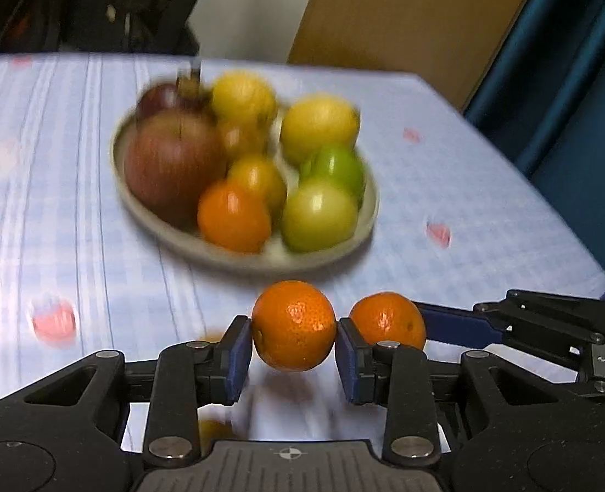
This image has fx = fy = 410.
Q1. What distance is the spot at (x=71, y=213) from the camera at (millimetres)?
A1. About 221 mm from the camera.

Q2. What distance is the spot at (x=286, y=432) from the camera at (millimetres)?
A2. About 183 mm from the camera.

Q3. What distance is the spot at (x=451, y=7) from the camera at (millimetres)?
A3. About 521 mm from the camera.

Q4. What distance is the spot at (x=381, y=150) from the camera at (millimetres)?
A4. About 387 mm from the camera.

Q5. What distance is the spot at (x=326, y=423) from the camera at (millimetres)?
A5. About 193 mm from the camera.

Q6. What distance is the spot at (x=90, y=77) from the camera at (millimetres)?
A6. About 324 mm from the camera.

